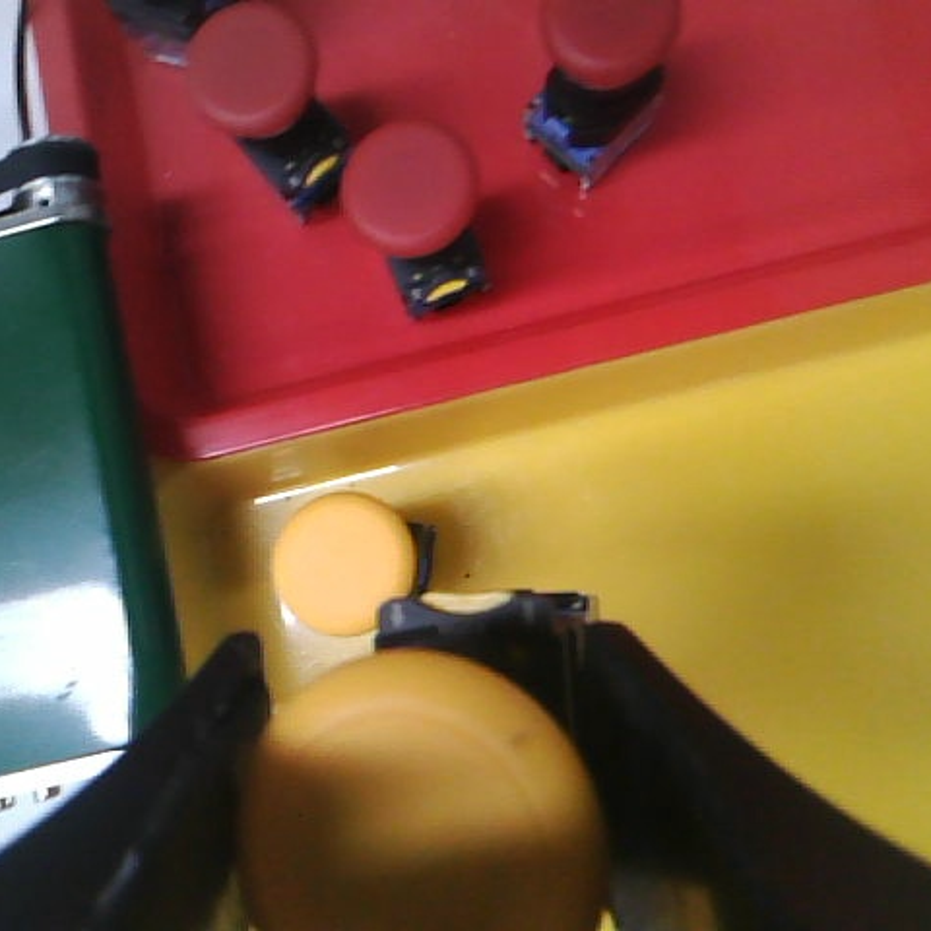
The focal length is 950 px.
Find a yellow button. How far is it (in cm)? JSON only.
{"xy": [342, 557], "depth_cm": 25.2}
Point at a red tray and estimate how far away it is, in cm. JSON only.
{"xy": [842, 150], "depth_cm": 32.7}
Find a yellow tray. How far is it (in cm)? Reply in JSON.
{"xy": [800, 499], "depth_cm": 31.5}
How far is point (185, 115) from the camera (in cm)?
35.1
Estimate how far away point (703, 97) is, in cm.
33.3
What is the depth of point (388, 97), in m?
0.344
